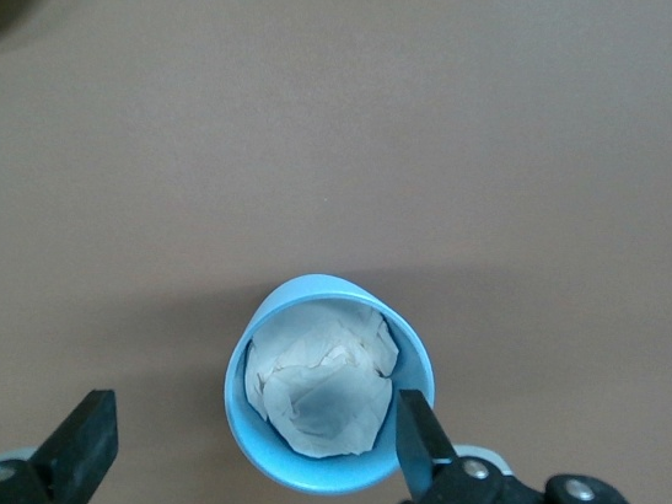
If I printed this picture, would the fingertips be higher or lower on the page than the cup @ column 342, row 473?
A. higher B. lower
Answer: A
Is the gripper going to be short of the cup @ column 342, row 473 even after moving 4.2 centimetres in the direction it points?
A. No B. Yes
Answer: A
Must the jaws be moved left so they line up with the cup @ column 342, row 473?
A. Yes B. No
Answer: B
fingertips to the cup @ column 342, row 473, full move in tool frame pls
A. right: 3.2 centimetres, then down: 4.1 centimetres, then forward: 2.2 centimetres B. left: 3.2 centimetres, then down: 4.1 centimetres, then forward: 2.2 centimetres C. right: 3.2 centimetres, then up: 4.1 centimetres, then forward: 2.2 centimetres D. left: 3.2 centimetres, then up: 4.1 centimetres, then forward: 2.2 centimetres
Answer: A
